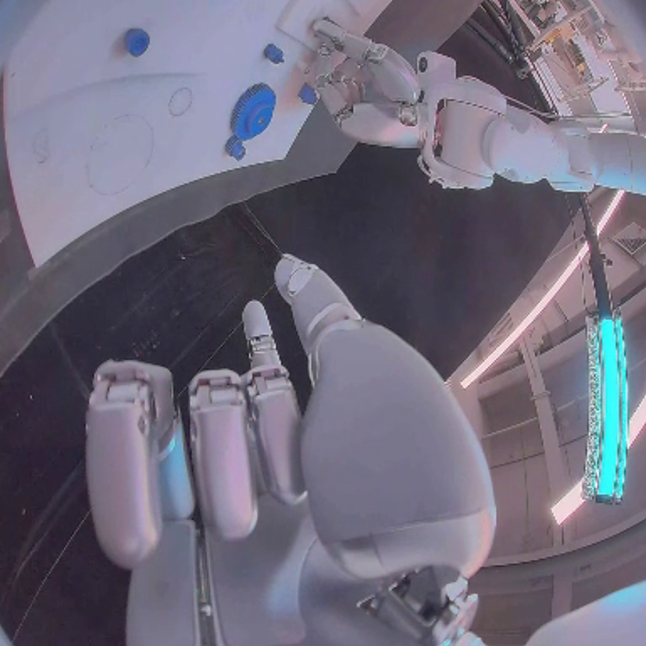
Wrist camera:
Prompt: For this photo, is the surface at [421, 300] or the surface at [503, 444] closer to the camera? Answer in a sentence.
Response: When the surface at [421, 300] and the surface at [503, 444] are compared by distance to the camera, the closer is the surface at [421, 300].

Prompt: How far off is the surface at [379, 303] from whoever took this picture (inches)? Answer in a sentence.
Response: Relative to the camera, the surface at [379, 303] sits at a depth of 44.9 in.

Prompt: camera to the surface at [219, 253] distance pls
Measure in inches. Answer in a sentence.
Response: Judging by eye, the surface at [219, 253] is 32.1 in from the camera.

